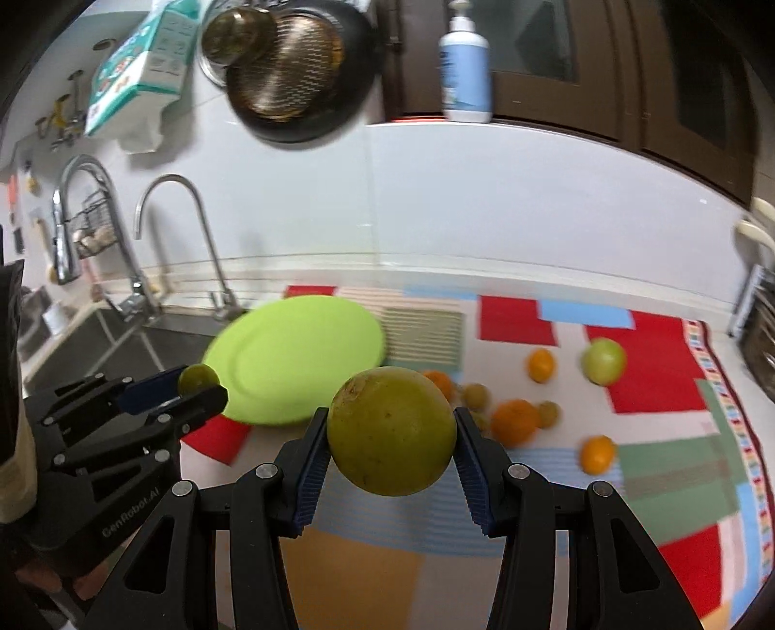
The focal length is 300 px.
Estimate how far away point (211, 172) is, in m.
0.380
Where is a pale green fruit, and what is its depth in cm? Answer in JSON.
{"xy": [603, 361], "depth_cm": 25.3}
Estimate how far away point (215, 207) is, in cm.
42.1
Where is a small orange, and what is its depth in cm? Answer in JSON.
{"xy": [598, 453], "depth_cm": 18.5}
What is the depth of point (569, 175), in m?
0.291
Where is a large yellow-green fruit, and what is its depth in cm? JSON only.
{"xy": [393, 432], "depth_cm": 8.6}
